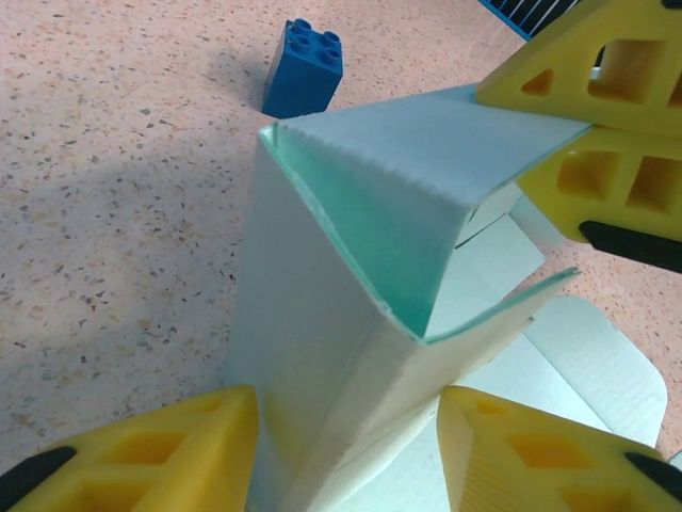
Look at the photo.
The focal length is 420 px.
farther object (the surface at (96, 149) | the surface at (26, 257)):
the surface at (96, 149)
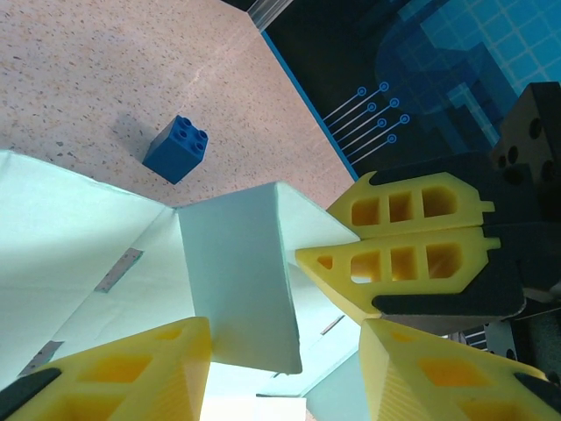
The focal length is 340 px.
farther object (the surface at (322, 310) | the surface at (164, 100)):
the surface at (164, 100)
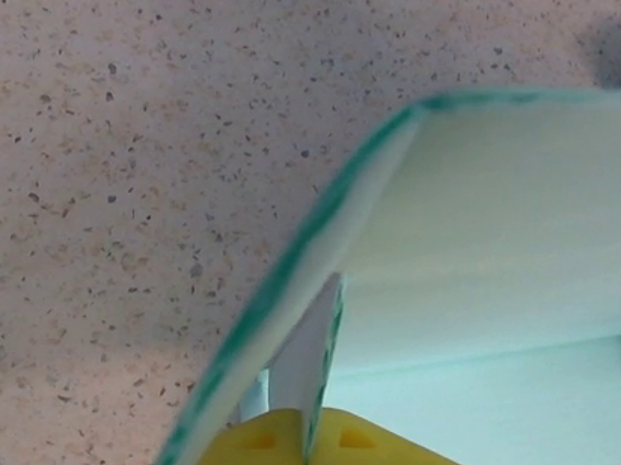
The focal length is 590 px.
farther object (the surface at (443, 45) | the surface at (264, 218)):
the surface at (443, 45)
